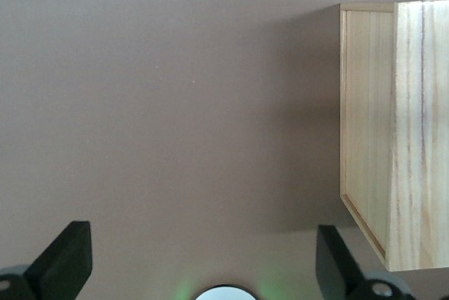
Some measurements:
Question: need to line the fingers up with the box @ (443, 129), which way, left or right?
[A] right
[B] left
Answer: A

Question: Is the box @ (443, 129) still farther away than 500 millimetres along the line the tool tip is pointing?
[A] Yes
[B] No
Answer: B

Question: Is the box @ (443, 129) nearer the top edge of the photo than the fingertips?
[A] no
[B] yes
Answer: B

